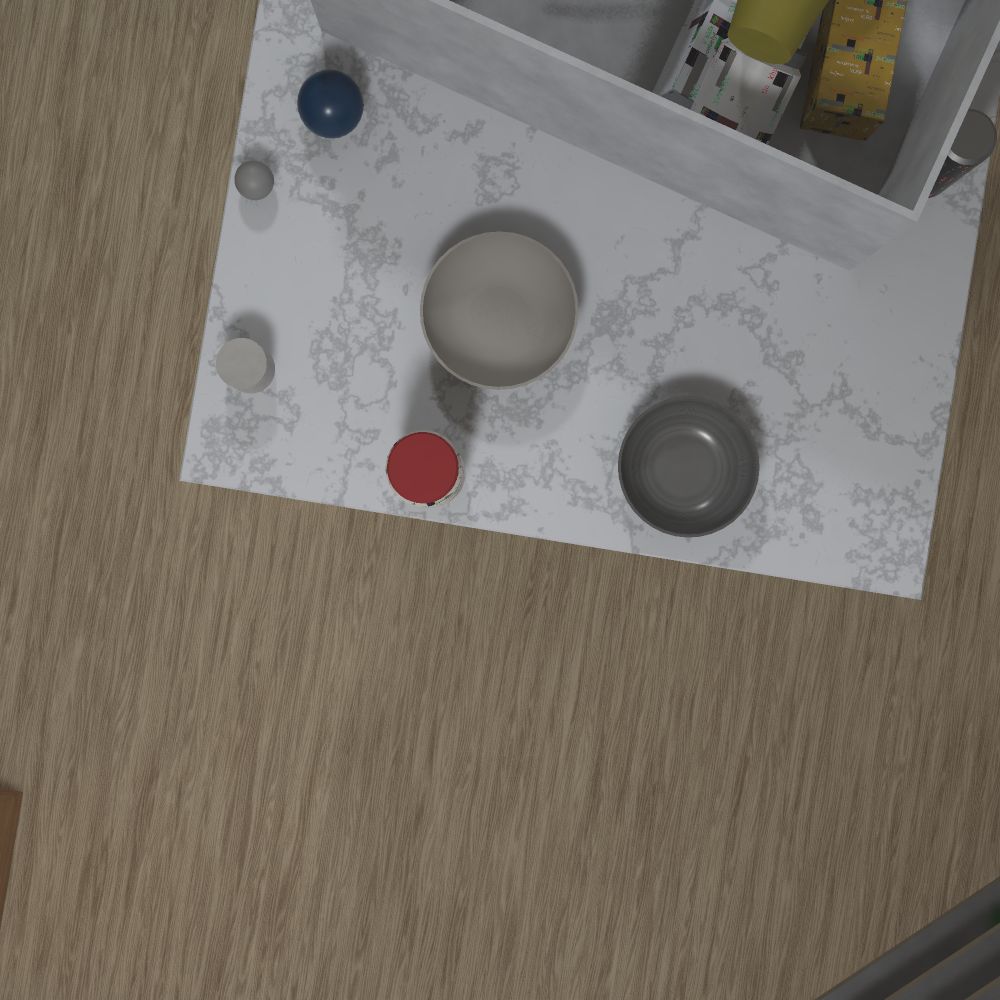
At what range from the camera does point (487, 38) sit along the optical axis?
116.6cm

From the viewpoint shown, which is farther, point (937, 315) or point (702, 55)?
point (937, 315)

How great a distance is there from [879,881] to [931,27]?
57.82 inches

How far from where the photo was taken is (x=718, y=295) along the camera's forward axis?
1354 mm

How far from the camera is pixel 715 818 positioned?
7.402 ft

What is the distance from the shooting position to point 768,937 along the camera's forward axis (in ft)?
7.390

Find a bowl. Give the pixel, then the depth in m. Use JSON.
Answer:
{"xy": [499, 310], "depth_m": 1.350}

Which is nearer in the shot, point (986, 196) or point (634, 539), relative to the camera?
point (634, 539)

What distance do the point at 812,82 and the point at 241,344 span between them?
2.079ft

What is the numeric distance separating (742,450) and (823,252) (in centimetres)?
21.8

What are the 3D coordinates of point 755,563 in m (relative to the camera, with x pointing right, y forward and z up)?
(0.263, 1.349, -0.065)

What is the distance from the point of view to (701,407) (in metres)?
1.325

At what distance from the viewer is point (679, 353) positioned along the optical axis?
135.3cm

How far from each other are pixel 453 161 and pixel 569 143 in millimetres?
121

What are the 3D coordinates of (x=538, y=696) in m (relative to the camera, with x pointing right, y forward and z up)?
(0.066, 2.260, -0.338)

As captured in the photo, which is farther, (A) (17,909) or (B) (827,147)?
(A) (17,909)

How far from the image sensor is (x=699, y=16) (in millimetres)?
1286

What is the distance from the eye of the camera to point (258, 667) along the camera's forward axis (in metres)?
2.261
